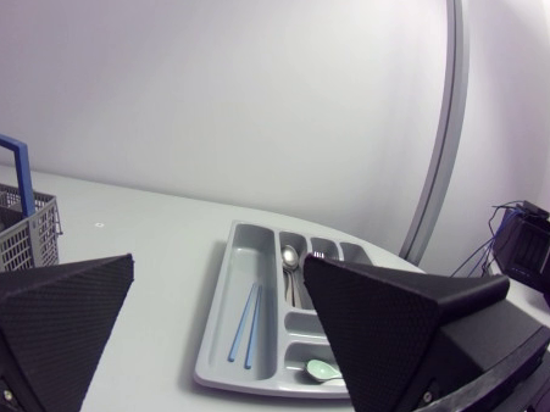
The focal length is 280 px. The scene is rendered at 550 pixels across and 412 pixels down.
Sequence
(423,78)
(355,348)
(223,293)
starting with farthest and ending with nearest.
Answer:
(423,78) > (223,293) > (355,348)

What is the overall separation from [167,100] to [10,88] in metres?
0.601

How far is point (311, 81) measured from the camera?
737 mm

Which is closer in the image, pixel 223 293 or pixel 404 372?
pixel 404 372

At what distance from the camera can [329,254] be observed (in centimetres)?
55.9

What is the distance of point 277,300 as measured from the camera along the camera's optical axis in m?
0.357

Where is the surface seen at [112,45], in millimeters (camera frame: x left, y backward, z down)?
(444, -594, -463)

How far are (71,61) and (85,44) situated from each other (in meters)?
0.071

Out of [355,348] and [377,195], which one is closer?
[355,348]

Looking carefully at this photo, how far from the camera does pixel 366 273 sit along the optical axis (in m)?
0.071

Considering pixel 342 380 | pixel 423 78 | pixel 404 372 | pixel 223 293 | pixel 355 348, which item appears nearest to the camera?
pixel 404 372

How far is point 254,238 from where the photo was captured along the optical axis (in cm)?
55.6

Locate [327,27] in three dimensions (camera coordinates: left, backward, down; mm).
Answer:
(-179, -687, -516)

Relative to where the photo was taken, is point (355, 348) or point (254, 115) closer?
point (355, 348)

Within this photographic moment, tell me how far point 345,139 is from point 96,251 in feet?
2.370

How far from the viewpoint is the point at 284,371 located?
0.948 feet

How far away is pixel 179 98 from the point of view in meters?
0.690

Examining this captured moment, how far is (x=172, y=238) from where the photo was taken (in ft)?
1.739

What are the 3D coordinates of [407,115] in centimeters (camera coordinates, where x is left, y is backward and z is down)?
(-45.7, -82.0, -28.9)

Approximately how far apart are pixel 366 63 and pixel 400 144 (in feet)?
0.927

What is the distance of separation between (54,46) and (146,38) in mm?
325

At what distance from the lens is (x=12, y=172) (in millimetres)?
583

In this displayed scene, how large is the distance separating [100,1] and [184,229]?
2.383 feet
